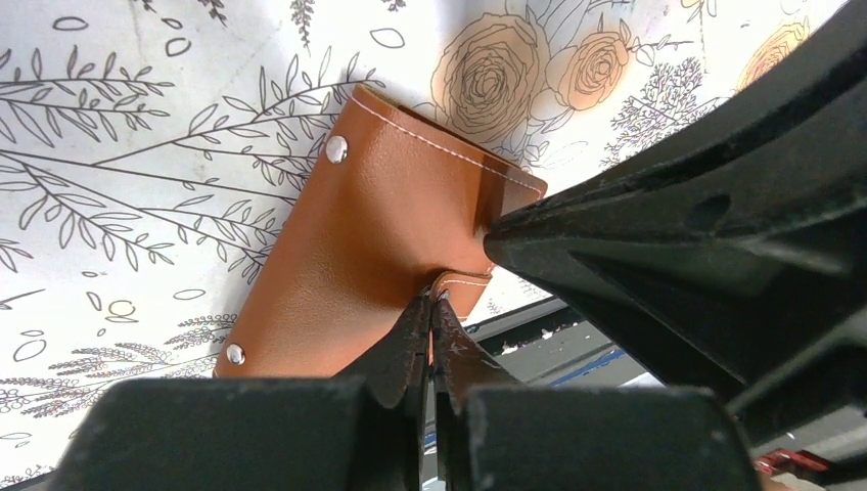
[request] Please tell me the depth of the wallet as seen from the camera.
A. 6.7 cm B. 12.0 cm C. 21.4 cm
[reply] B
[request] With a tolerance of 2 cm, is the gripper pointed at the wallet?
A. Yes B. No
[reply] B
